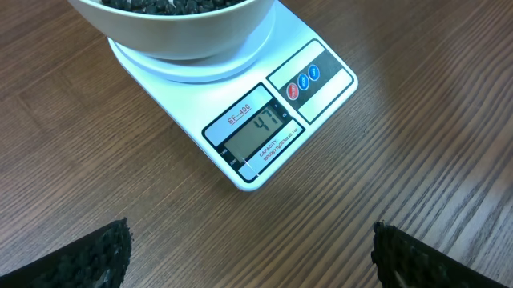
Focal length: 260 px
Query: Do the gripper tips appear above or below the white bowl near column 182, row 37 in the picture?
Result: below
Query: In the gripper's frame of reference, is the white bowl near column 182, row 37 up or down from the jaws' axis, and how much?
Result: up: 2.4 inches
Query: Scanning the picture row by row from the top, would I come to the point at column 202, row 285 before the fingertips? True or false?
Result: false
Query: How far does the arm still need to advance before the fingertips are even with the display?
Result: 4.9 inches
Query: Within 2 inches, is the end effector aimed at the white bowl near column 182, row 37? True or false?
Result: false
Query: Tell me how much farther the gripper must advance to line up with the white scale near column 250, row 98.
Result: 5.5 inches
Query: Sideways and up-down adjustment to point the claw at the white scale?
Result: left: 0.2 inches, then up: 0.5 inches
